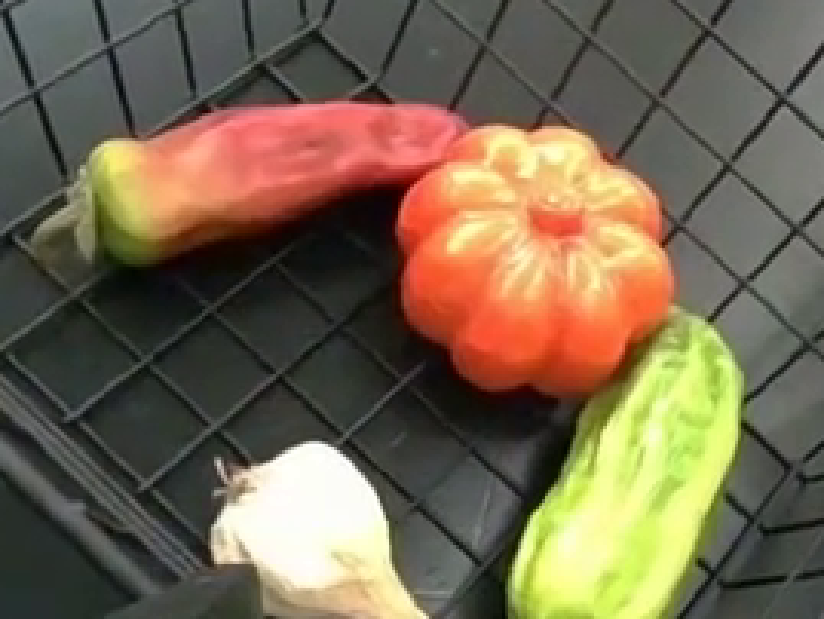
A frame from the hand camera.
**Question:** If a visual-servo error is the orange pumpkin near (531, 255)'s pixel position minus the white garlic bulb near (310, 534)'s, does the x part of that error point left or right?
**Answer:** right

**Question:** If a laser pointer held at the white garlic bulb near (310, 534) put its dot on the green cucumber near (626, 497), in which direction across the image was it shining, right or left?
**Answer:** right

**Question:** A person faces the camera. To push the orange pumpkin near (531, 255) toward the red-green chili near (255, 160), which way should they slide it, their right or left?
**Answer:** right

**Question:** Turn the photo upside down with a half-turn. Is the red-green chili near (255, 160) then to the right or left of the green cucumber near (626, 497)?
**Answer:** right

